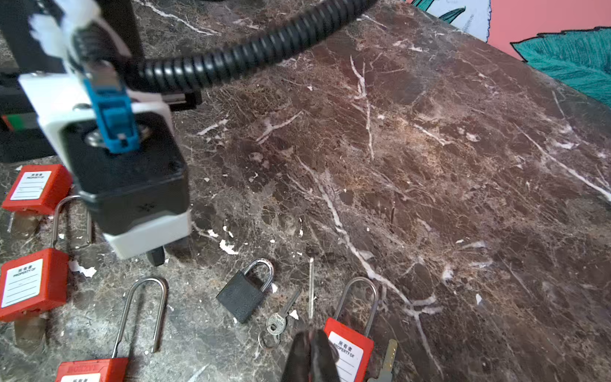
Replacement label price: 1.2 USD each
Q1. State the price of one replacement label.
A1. One replacement label costs 1.2 USD.

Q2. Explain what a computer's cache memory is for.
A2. Cache memory keeps frequently used data close to the processor so it can be accessed faster.

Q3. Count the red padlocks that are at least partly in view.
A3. Four red padlocks

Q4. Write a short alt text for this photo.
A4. Padlocks and keys lie on a brown marbled surface beneath robotic equipment.

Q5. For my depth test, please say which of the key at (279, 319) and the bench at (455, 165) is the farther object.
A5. The bench

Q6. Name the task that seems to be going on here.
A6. Handling padlocks and keys with a robot

